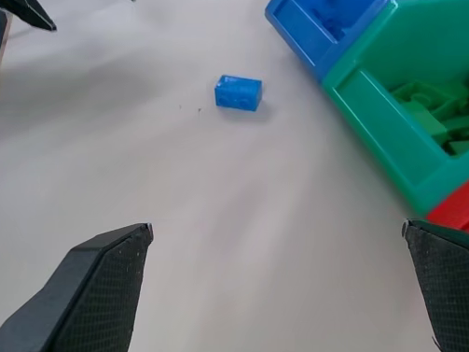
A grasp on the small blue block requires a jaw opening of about 2.1 cm.
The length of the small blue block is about 3.4 cm.
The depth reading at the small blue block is 26.2 cm.
